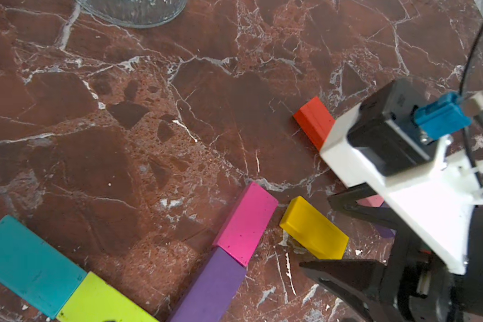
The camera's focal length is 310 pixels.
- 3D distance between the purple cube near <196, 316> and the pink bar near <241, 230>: 6.6cm
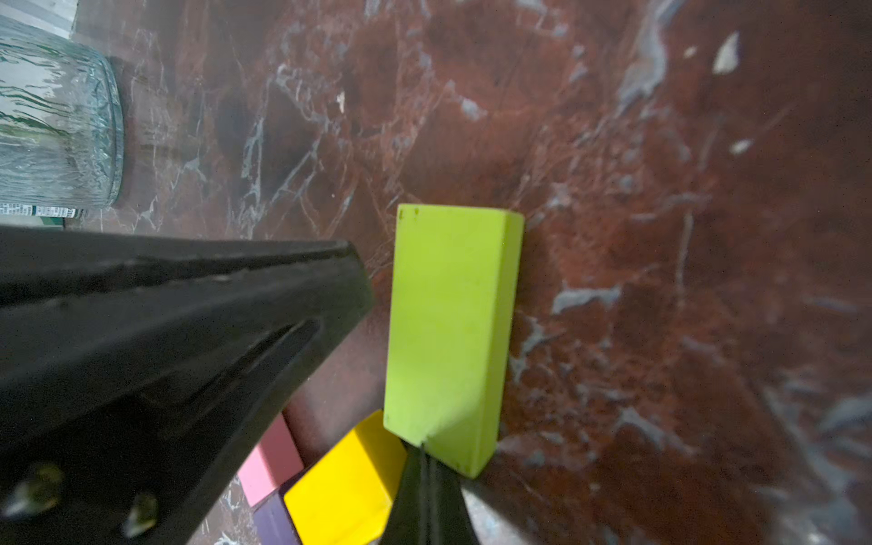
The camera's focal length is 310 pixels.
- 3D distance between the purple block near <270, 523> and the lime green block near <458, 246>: 14.2cm
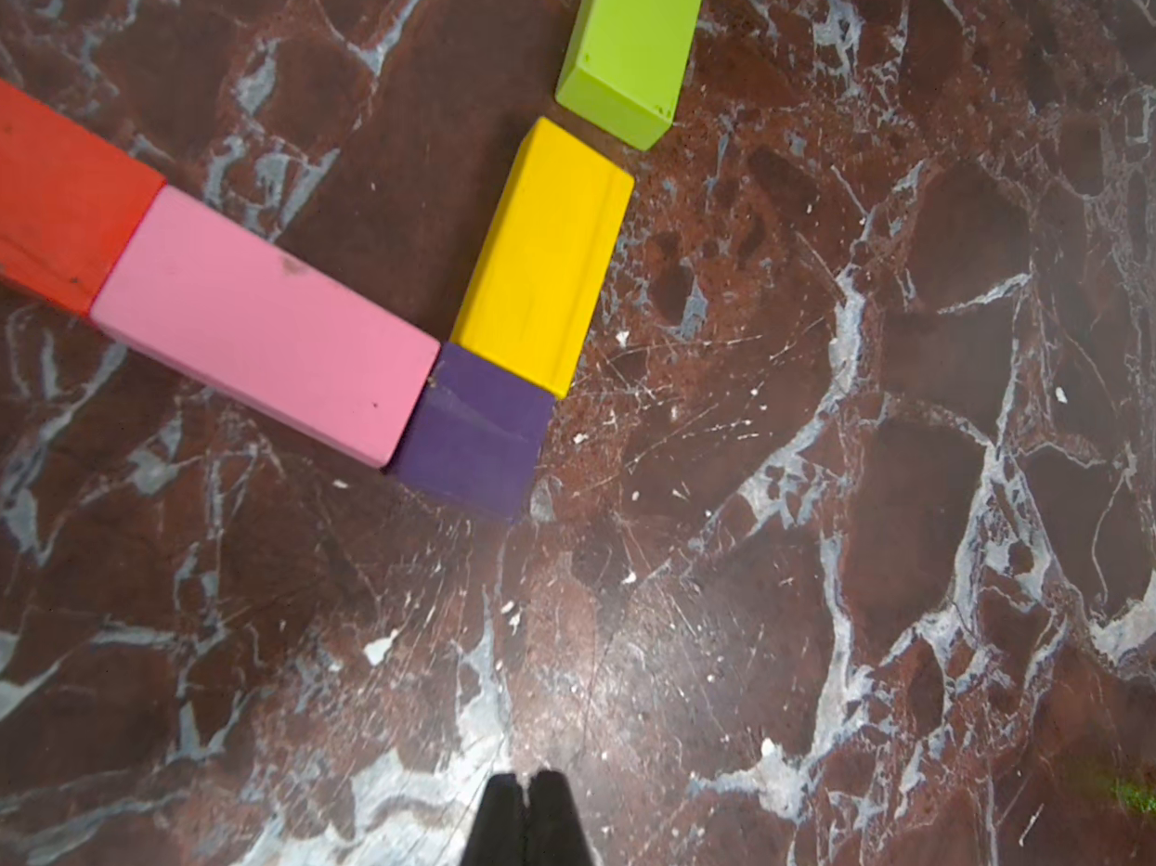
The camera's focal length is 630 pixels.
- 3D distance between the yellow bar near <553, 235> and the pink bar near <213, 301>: 7.8cm
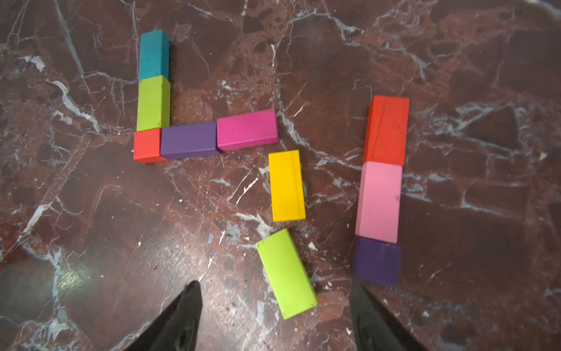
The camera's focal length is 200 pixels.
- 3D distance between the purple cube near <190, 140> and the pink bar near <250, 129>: 6.3cm
